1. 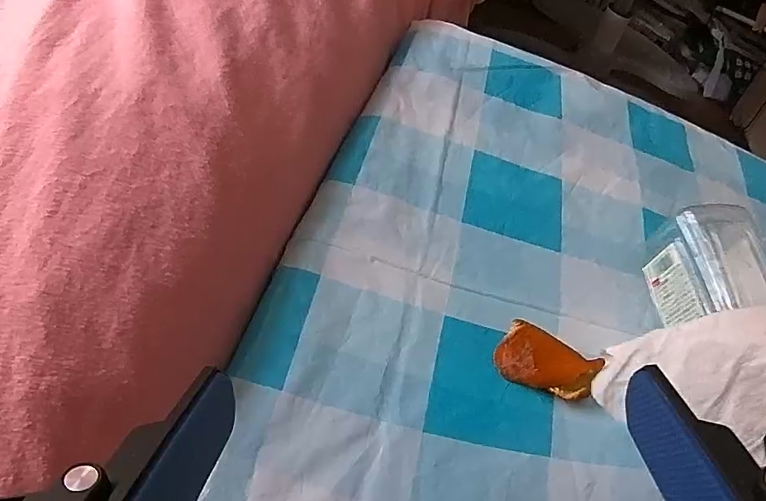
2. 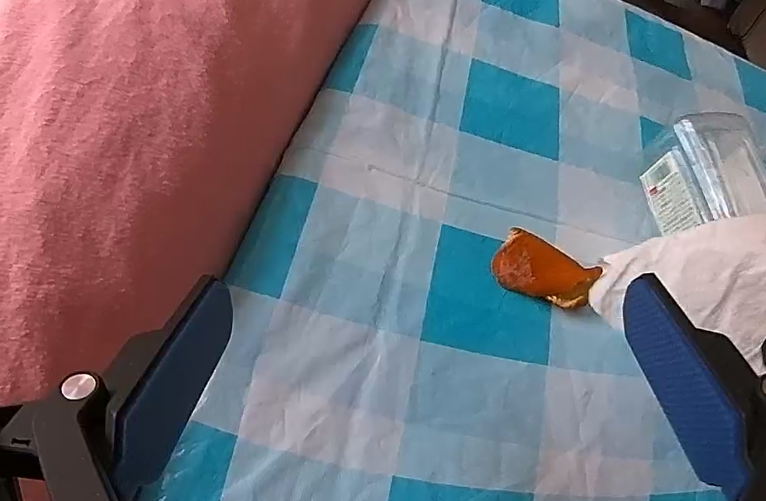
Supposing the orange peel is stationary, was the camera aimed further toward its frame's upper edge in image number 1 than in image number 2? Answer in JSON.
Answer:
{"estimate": "yes"}
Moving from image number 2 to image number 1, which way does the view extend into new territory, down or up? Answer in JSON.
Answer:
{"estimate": "up"}
